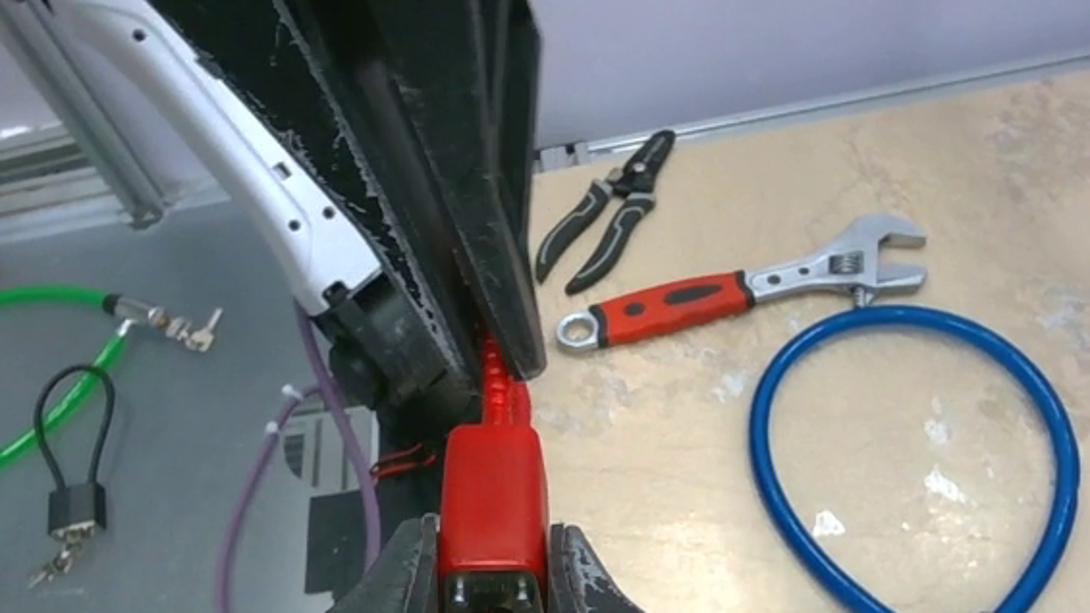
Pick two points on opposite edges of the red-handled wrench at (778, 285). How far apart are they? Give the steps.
Physical size: about 25.5 cm
Edge pixels: (567, 348), (925, 242)
Apparent size = sqrt((925 - 567)^2 + (348 - 242)^2) = 373 px
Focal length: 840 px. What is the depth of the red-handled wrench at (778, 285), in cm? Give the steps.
Distance from the camera = focal length * physical size / apparent size = 840 * 25.5 / 373 = 57.4 cm
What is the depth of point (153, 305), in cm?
65.1
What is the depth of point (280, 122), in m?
0.134
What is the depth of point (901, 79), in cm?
70.9
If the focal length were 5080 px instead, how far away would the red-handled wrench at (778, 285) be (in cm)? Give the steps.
Distance from the camera = focal length * physical size / apparent size = 5080 * 25.5 / 373 = 347.3 cm
